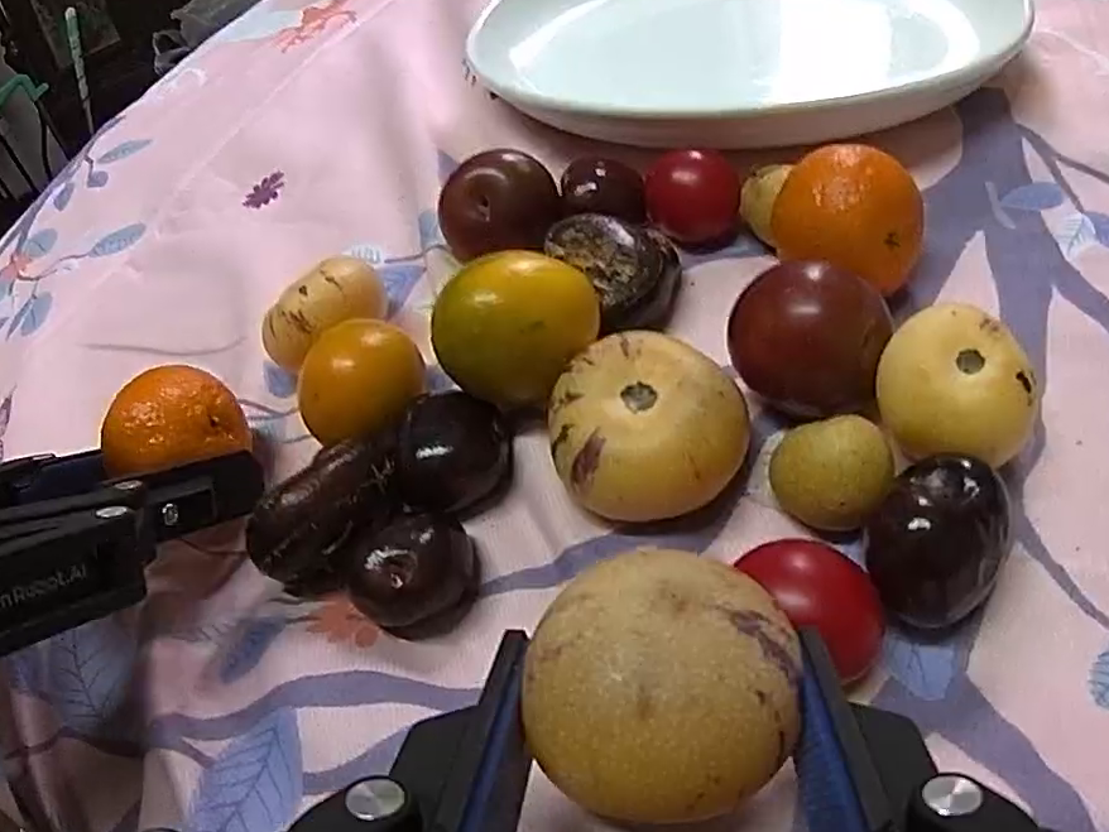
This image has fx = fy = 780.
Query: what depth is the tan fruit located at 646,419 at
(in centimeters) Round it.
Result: 17 cm
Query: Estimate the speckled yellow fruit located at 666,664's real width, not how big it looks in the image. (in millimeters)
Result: 38 mm
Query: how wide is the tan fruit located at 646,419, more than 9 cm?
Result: Nope
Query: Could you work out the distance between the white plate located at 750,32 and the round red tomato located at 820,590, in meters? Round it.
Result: 0.29 m
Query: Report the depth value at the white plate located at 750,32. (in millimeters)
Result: 329 mm
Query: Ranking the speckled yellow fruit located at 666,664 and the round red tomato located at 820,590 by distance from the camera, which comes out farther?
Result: The round red tomato
